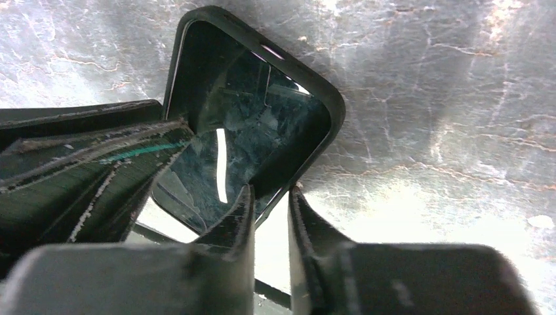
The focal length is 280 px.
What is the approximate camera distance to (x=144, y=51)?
0.459 feet

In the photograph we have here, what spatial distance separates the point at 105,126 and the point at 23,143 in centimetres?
3.0

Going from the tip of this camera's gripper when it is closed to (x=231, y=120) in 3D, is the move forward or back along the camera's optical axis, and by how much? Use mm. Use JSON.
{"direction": "back", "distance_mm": 24}

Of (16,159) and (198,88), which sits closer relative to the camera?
(16,159)

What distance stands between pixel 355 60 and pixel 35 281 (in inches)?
3.95

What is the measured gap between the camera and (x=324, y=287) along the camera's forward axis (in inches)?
1.85

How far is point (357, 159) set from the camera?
0.407 feet

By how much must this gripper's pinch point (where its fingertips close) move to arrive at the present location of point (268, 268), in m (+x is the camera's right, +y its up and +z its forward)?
(-0.004, -0.067, 0.068)

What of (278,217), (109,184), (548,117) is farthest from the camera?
(278,217)

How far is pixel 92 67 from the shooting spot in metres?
0.164

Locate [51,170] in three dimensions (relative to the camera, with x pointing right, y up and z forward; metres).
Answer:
(-0.074, -0.004, 0.091)

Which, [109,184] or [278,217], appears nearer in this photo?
[109,184]

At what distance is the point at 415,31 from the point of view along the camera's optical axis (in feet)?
0.286

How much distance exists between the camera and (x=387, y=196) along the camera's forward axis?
5.08 inches

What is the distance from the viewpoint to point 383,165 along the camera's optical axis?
0.120 meters

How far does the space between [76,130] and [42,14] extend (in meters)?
0.094

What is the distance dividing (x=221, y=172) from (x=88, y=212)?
0.061m

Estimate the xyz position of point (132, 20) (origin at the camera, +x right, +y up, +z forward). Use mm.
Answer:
(-68, 65, 132)

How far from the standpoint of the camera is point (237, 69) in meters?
0.111

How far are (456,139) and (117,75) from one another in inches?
6.74

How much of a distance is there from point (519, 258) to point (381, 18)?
11.5cm

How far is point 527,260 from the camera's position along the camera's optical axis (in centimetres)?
11.8

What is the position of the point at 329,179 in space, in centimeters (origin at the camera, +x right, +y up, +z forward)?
(2.6, -1.0, 13.8)

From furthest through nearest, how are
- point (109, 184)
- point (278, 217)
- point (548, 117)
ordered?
1. point (278, 217)
2. point (109, 184)
3. point (548, 117)

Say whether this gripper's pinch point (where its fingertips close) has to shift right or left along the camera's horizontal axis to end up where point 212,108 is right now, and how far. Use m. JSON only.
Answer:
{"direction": "left", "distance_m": 0.027}

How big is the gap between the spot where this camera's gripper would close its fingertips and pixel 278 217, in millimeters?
31

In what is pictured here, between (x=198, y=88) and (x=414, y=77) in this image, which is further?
(x=198, y=88)
